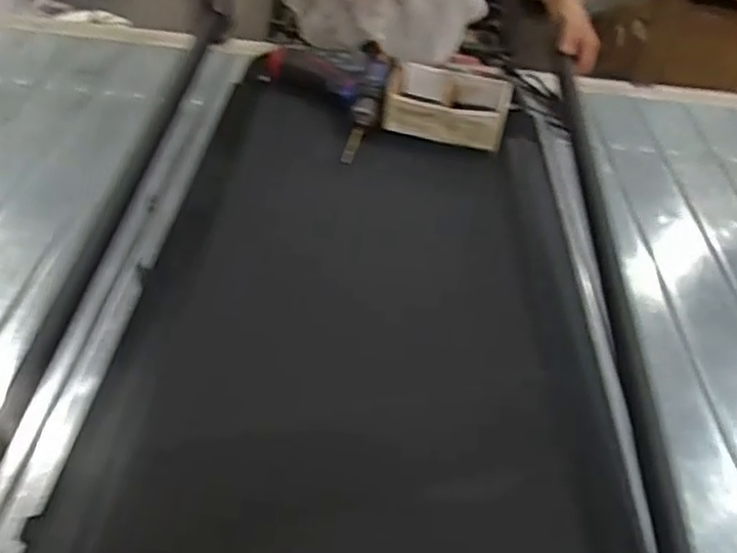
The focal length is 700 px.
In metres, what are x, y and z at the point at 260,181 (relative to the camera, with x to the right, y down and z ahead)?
(-0.140, -0.123, 0.912)

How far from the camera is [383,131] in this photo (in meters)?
1.062

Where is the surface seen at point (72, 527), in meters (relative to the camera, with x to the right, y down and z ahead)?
(-0.230, 0.195, 0.546)

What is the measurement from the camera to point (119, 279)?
88.3cm

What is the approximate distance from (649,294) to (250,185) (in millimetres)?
549

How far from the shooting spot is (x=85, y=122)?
1228 mm

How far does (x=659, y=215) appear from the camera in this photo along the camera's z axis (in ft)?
3.875

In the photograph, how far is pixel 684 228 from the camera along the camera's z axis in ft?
3.767

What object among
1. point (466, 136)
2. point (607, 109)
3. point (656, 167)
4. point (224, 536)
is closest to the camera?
point (224, 536)

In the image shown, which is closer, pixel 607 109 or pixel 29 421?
pixel 29 421

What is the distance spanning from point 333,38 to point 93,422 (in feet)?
3.402

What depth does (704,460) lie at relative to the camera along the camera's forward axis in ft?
2.526

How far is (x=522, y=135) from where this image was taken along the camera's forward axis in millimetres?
1097

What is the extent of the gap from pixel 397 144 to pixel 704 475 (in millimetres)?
594

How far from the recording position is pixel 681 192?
1.210m

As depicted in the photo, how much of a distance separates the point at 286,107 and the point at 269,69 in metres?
0.106

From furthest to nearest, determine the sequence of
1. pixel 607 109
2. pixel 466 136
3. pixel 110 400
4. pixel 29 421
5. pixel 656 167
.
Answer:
1. pixel 607 109
2. pixel 656 167
3. pixel 466 136
4. pixel 29 421
5. pixel 110 400

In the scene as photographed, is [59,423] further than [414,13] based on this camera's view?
No

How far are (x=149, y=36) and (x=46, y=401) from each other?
3.092 ft

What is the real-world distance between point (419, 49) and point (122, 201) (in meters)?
0.829

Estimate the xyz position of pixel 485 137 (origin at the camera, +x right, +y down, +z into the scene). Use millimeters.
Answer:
(172, -203, 1031)

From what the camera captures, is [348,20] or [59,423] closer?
[59,423]

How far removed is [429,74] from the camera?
110.0 centimetres
